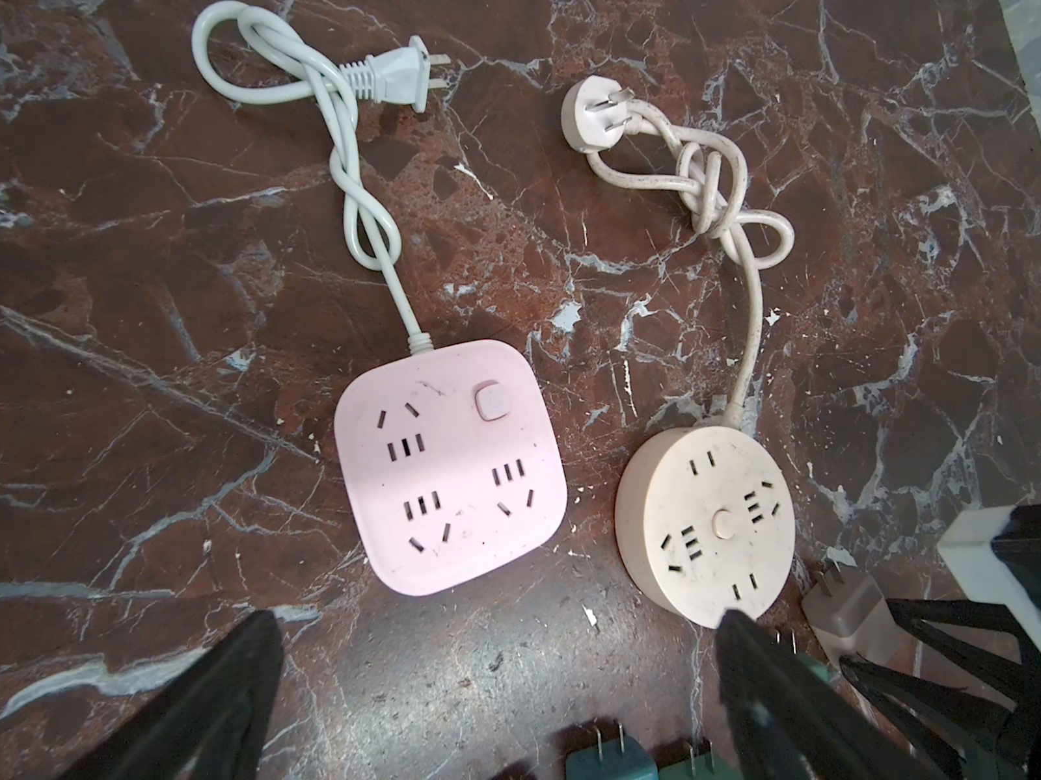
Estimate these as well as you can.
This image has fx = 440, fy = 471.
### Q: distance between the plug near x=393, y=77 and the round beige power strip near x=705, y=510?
The real-world distance between the plug near x=393, y=77 and the round beige power strip near x=705, y=510 is approximately 26.8 cm.

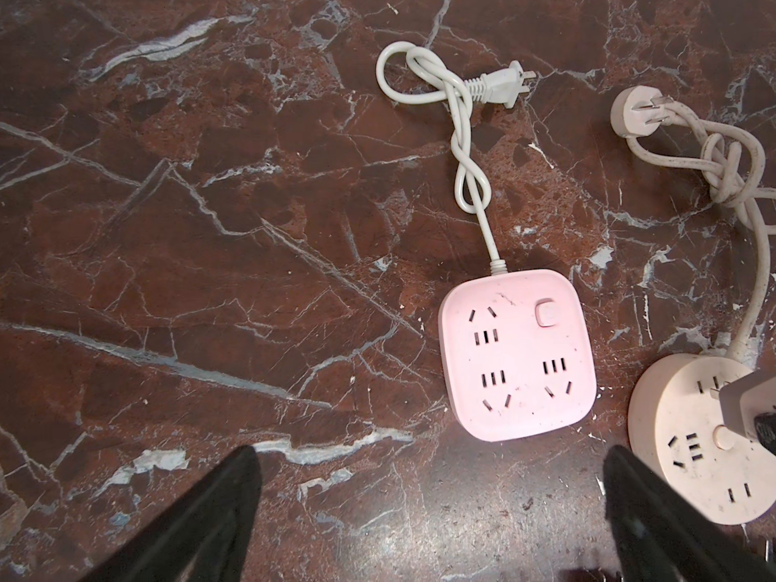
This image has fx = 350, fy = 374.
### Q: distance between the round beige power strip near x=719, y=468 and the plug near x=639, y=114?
The real-world distance between the round beige power strip near x=719, y=468 and the plug near x=639, y=114 is approximately 24.2 cm.

